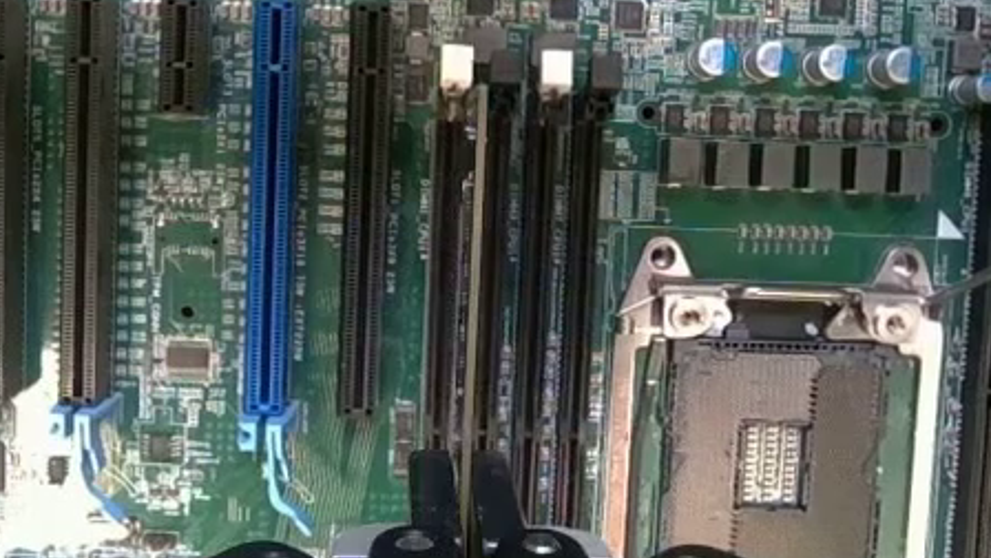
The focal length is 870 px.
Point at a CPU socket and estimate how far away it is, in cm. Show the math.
Location: (784, 435)
Opposite edges: (608, 421), (937, 434)
Size in pixels = sqrt((937 - 608)**2 + (434 - 421)**2) = 329 px
True size ~ 7.6 cm
Distance from the camera = focal length * true size / size in pixels = 870 * 7.6 / 329 = 20.1 cm
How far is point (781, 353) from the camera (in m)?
0.20
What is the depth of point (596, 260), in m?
0.19
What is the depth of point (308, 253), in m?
0.20
